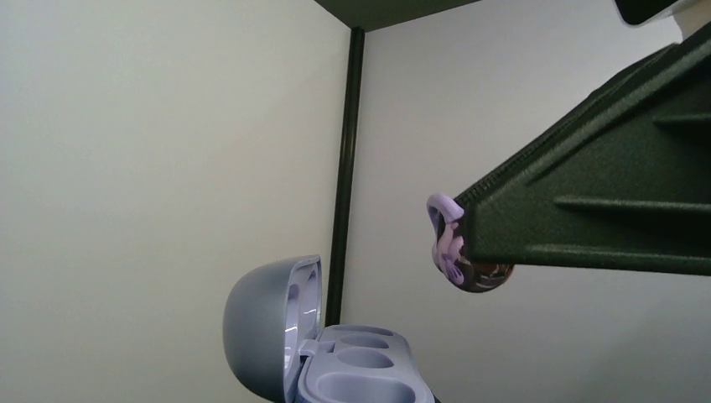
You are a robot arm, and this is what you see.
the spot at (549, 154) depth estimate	0.084 meters
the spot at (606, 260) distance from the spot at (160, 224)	0.633 meters
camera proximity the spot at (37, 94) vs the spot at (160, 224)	the spot at (37, 94)
